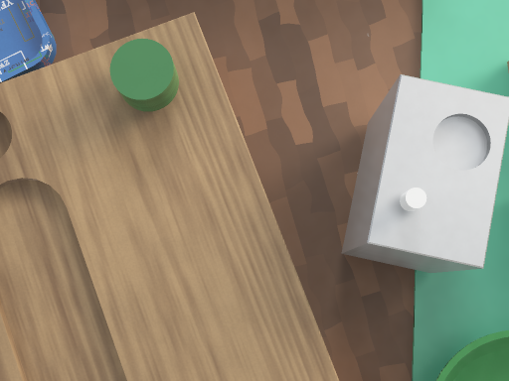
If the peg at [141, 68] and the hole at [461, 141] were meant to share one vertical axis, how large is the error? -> 121 millimetres
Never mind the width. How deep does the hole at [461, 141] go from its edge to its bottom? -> 4 millimetres
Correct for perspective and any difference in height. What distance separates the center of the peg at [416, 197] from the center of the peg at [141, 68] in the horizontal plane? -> 111 millimetres
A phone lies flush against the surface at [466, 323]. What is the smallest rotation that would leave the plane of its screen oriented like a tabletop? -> 0°
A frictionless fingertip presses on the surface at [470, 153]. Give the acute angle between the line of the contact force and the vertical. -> 0°
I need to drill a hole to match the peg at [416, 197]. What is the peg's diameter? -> 7 millimetres
